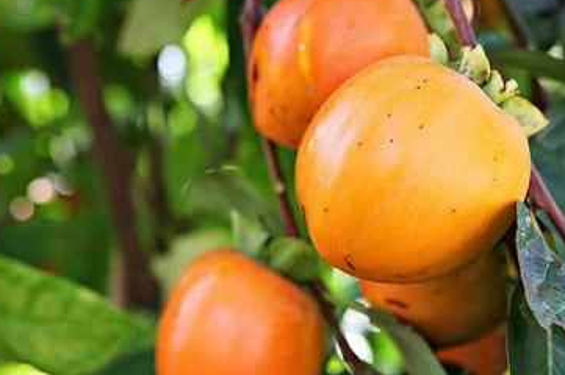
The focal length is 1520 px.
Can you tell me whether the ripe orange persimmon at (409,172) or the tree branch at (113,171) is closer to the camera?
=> the ripe orange persimmon
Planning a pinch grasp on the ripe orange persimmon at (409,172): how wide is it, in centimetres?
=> roughly 6.8cm
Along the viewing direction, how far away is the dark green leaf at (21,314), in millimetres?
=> roughly 628mm
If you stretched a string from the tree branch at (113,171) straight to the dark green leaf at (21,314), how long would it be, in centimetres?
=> roughly 17.0cm
